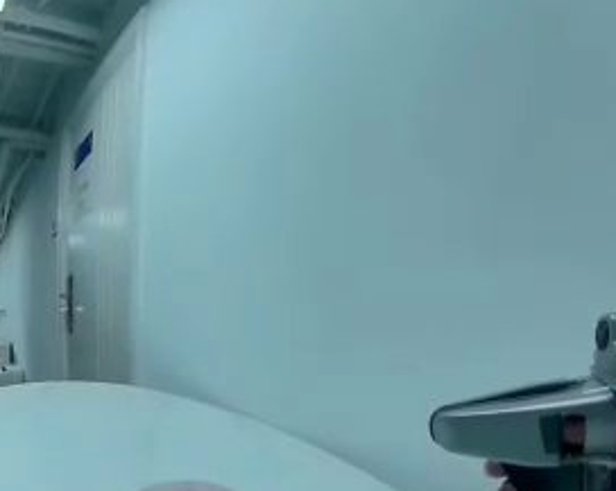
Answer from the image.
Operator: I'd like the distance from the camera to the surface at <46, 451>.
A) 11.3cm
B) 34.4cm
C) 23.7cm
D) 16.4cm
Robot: B
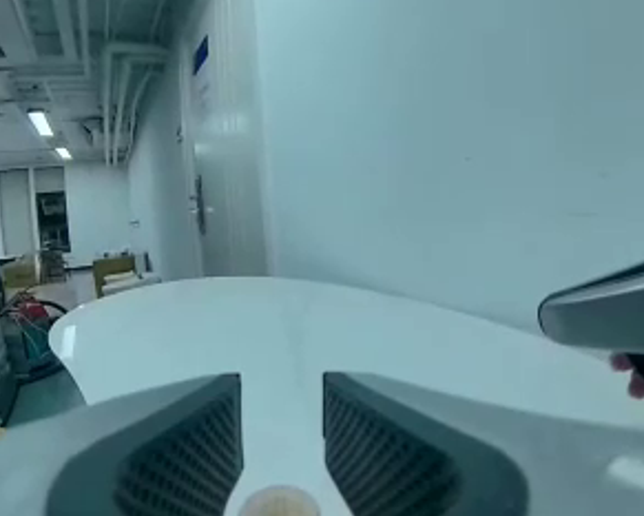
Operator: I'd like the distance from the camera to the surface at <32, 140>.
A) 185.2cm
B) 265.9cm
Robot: B
